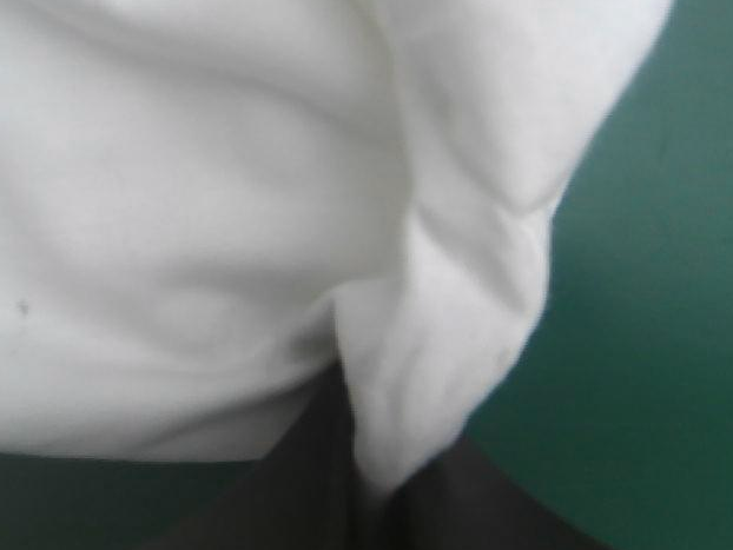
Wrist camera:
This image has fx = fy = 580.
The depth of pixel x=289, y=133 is 9 cm.
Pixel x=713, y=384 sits 11 cm from the camera.
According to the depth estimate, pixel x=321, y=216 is 10 cm from the camera.
